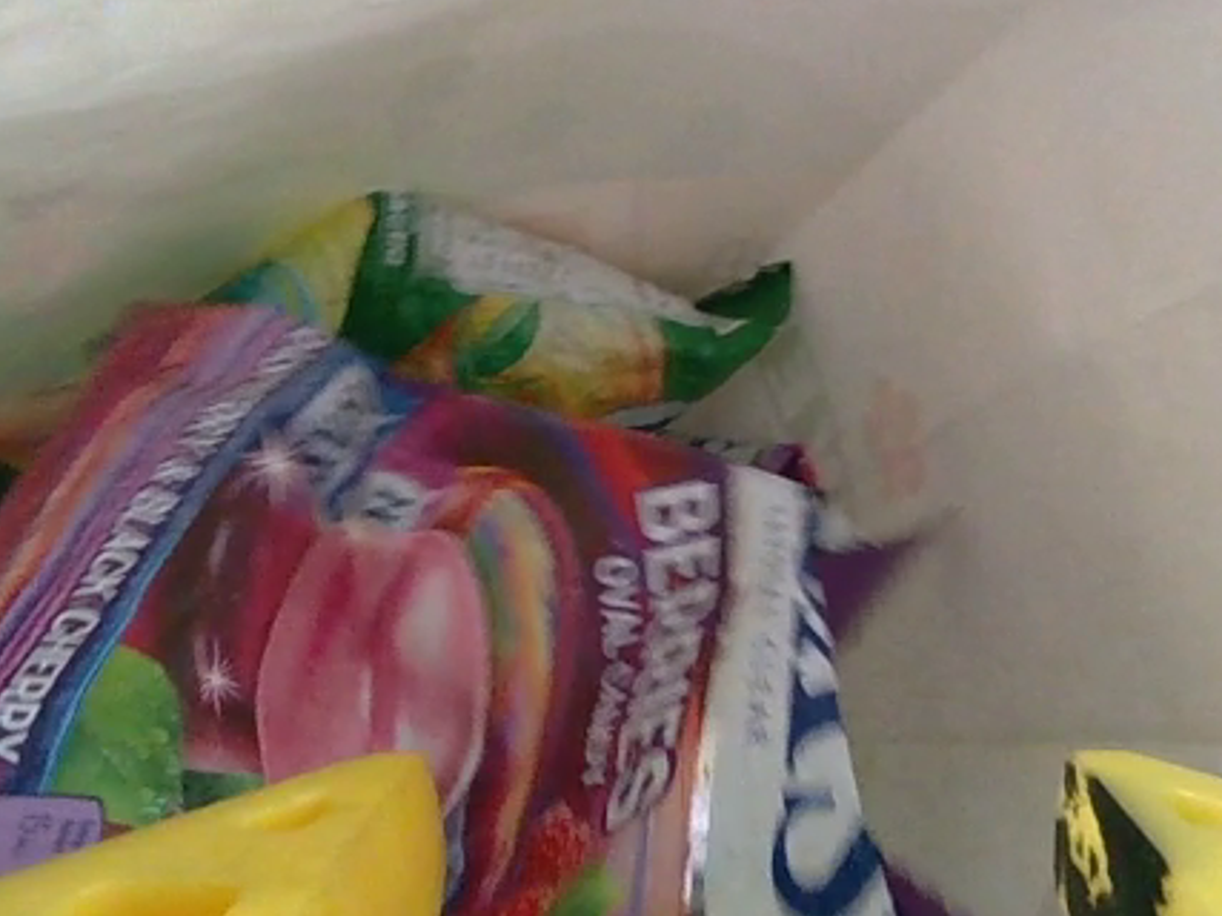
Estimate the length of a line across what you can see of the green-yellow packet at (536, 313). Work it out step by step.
Actual size: about 10.2 cm
Endpoints: (256, 263), (758, 353)
Apparent size = sqrt((758 - 256)^2 + (353 - 263)^2) = 510 px
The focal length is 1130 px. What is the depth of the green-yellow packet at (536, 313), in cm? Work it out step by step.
Distance from the camera = focal length * actual size / apparent size = 1130 * 10.2 / 510 = 22.6 cm
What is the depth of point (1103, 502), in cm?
16.9
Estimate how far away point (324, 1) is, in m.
0.146
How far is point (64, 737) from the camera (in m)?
0.129
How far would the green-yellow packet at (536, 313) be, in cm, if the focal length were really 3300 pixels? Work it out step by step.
Distance from the camera = focal length * actual size / apparent size = 3300 * 10.2 / 510 = 66.0 cm
